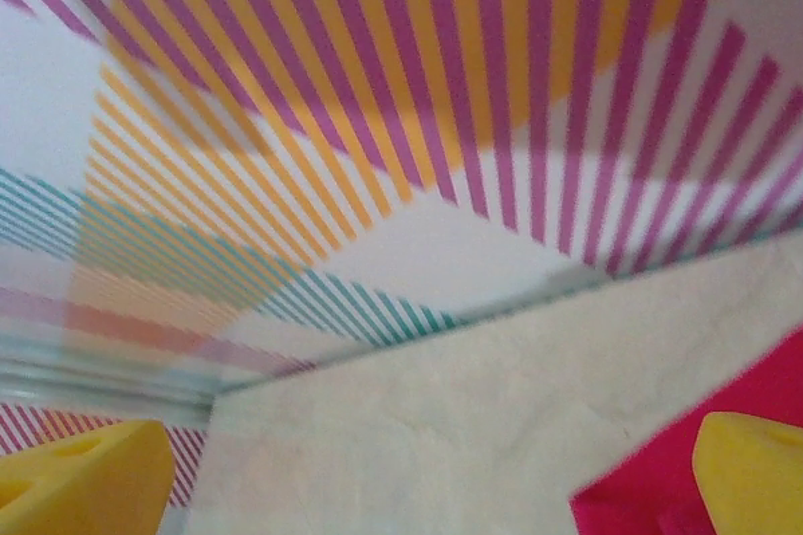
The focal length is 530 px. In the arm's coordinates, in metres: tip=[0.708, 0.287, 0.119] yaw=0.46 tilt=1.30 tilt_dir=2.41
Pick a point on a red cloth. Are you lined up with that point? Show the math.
Red cloth: at (641, 515)
Going straight down, the gripper lands at: (713, 504)
Offset right in the image ≈ -0.018 m
Offset up in the image ≈ 0.000 m
Image right, in the arm's axes = (cos(yaw), sin(yaw)) = (cos(0.46), sin(0.46)) = (0.896, 0.444)
Image up, in the arm's axes = (-sin(yaw), cos(yaw)) = (-0.444, 0.896)
Move = offset right * image right + offset up * image up = -0.018 * (0.896, 0.444) + 0.000 * (-0.444, 0.896) = (-0.016, -0.008) m
New position = tip + move = (0.708, 0.287) + (-0.016, -0.008) = (0.692, 0.279) m
Distance to move = sqrt((-0.016)^2 + (-0.008)^2) = 0.018 m
Lined up (within 0.02 m)? 0.018 < 0.02, so yes
